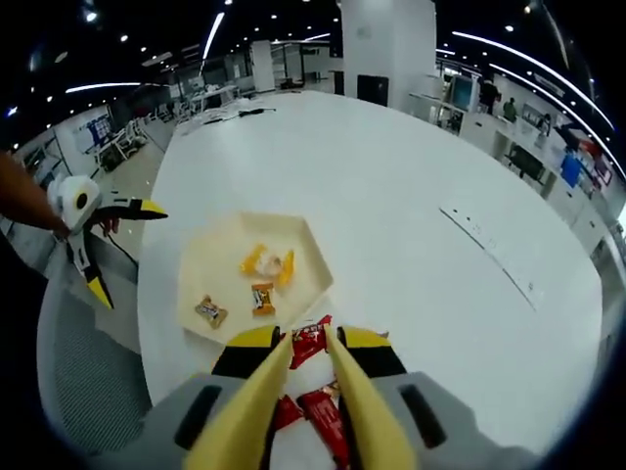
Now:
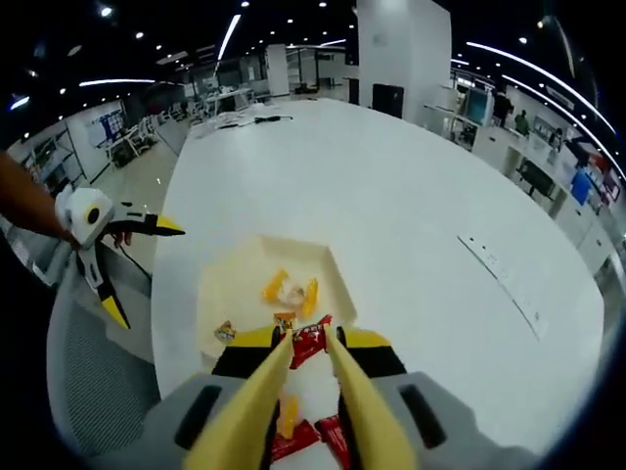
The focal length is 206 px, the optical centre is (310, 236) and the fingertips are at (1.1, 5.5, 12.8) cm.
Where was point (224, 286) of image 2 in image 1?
[205, 263]
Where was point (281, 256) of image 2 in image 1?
[260, 232]
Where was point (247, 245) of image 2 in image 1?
[227, 223]
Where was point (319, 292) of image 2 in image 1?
[295, 261]
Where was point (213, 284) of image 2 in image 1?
[194, 262]
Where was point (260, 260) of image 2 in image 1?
[240, 238]
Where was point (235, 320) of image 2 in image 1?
[214, 294]
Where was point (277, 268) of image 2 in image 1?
[256, 243]
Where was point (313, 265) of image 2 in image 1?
[291, 239]
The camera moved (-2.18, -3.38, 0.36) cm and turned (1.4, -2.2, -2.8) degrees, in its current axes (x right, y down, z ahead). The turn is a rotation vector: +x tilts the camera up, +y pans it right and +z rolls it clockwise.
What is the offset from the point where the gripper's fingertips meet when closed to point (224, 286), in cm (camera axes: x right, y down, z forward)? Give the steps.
Same point in image 1: (205, 263)
Lens distortion: too large to triangulate
Depth ≈ 28.8 cm
Right of the camera ≈ -13.0 cm
Down from the camera ≈ 7.6 cm
From the fingertips = (right, down, depth) - fingertips = (-13.0, 7.6, 28.8) - (1.1, 5.5, 12.8) = (-14.1, 2.1, 16.0) cm
Between the fingers? no
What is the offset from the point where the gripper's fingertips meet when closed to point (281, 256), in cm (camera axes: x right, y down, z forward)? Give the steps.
Same point in image 1: (260, 232)
Lens distortion: small
Corrected for the turn = (260, 232) rotated by (-1.4, 2.2, 2.8) degrees = (268, 235)
Disparity in y = 235 - 256 = -21 px
Pixels from centre = 235 - 236 = -1 px
Depth = (focal length × move down - pixels from centre × move ahead) / disparity = (206 × (-3.38) - (-1) × 0.36) / (-21) = (-696.28 - (-0.36)) / (-21) = -695.92 / (-21) = 33.1 cm
Right of the camera = (x - centre x) × depth / focal length = (281 - 310) × 33.1 / 206 = -4.7 cm
Down from the camera = (y - centre y) × depth / focal length = (256 - 236) × 33.1 / 206 = 3.2 cm
From the fingertips = (right, down, depth) - fingertips = (-4.7, 3.2, 33.1) - (1.1, 5.5, 12.8) = (-5.8, -2.3, 20.3) cm
Between the fingers? no
